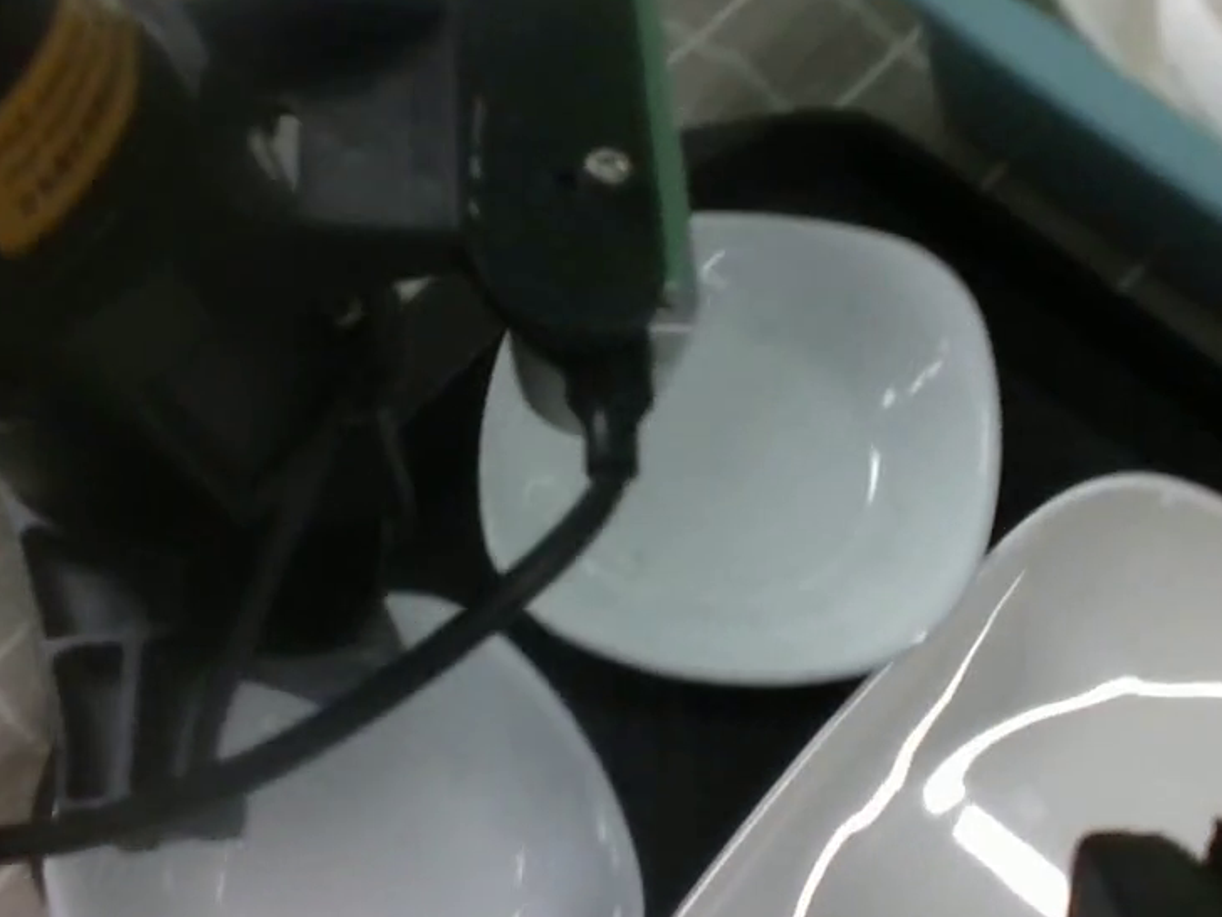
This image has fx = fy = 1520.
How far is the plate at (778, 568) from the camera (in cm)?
38.9
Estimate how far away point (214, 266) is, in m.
0.219
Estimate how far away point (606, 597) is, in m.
0.372
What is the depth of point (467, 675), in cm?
36.4
